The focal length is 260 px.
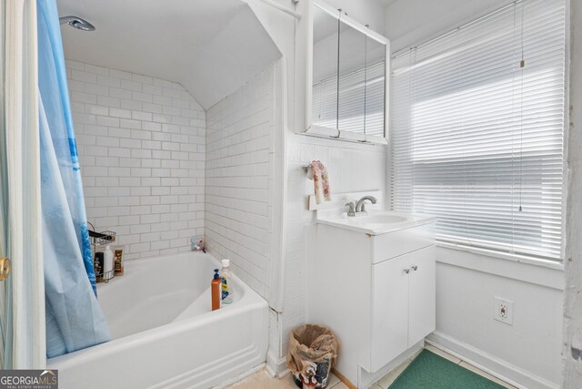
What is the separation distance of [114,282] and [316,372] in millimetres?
1602

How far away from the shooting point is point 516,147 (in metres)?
1.49

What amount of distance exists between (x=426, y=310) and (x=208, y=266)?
5.75ft

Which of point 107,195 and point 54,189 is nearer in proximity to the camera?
point 54,189

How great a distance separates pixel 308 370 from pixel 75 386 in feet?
3.48

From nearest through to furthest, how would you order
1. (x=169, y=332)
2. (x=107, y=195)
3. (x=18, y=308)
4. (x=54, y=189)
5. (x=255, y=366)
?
(x=18, y=308), (x=54, y=189), (x=169, y=332), (x=255, y=366), (x=107, y=195)

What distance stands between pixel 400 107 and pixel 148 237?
243 centimetres

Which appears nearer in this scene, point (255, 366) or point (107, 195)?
point (255, 366)

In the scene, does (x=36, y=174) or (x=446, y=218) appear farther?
(x=446, y=218)

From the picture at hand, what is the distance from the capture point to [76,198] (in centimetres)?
118

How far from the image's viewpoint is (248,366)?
1.56 metres

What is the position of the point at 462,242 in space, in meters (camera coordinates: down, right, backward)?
(0.32, 1.15, -1.73)

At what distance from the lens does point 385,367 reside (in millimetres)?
1551

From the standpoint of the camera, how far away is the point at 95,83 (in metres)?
2.08

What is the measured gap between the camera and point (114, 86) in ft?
7.06

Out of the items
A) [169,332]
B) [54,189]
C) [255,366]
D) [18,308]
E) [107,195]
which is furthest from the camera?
[107,195]

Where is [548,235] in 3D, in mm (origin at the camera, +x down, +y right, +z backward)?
(221, 1390, -1389)

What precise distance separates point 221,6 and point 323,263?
1.60m

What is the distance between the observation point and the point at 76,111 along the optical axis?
79.4 inches

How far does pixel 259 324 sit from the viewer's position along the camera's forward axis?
1603 millimetres

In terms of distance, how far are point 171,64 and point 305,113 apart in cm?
132

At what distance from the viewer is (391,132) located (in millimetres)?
2133

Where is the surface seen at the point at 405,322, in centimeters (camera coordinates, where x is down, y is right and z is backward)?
(75, 68, -153)
